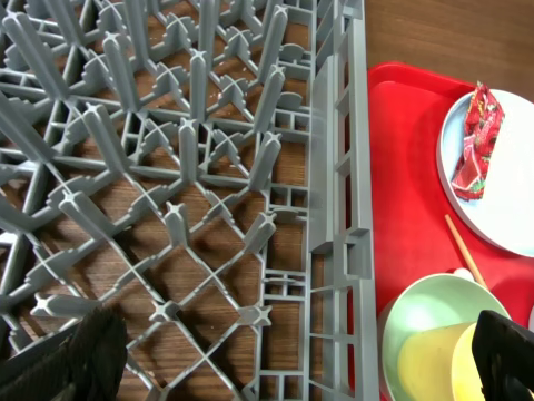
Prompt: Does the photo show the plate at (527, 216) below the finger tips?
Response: no

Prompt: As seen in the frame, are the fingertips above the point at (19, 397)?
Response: yes

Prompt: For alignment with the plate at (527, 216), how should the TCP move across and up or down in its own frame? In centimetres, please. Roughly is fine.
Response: 24 cm to the right, 11 cm down

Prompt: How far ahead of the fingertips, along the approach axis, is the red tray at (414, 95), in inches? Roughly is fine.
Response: ~13 in

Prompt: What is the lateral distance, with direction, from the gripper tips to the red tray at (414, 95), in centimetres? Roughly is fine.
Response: 12 cm to the right

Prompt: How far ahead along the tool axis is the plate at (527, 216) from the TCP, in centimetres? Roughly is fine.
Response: ~26 cm

